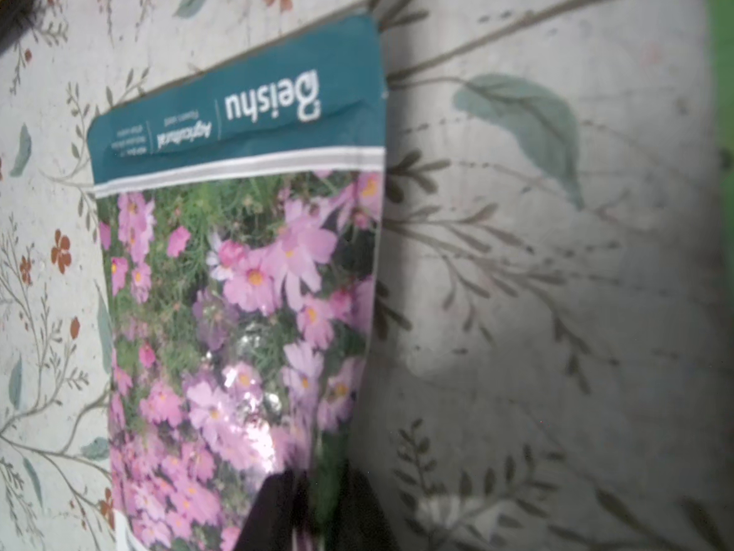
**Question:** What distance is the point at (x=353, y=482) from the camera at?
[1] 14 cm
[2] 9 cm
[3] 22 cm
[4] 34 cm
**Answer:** 2

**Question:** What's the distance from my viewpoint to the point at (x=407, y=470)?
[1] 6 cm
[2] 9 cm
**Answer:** 2

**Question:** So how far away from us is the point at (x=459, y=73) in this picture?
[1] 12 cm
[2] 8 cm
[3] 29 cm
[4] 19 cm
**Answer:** 2

